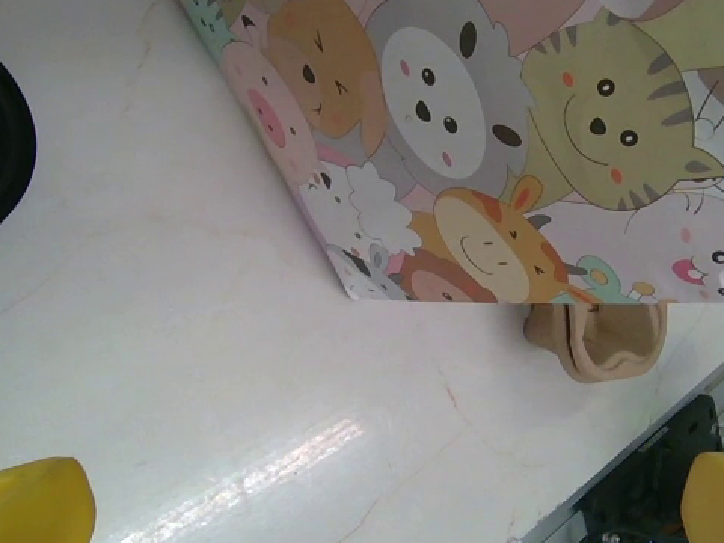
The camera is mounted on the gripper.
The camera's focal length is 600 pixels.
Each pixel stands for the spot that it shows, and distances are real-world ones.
**Question:** Find the distance between the spot at pixel 300,355 and the spot at pixel 340,242.
**Answer:** 6.4 cm.

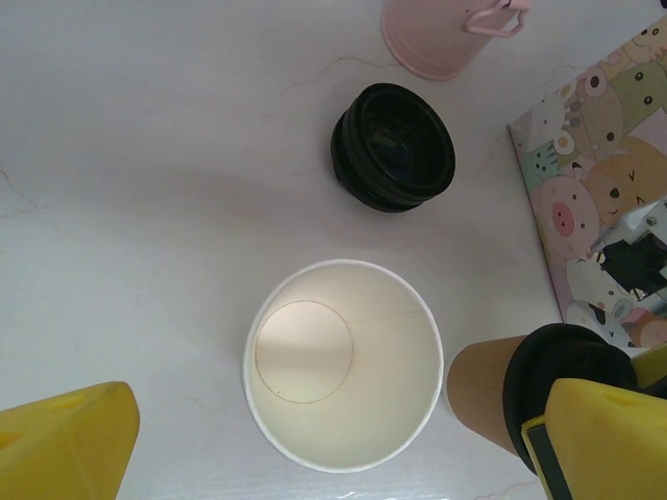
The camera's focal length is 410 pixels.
**Question:** Find the distance between the spot at pixel 326,248 and the spot at pixel 82,441.
**Answer:** 23.3 cm.

